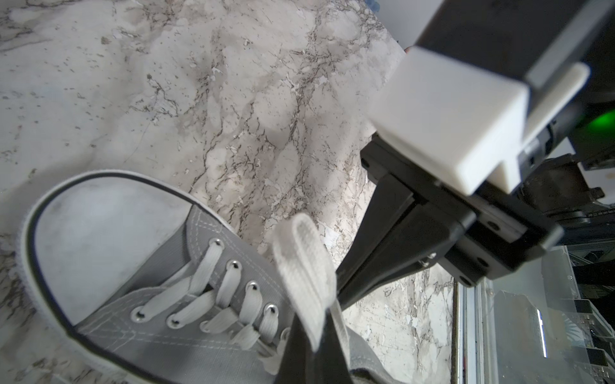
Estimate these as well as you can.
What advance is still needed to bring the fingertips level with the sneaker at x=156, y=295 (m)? 0.013 metres
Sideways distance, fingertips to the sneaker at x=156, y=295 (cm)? 7.7 centimetres to the left
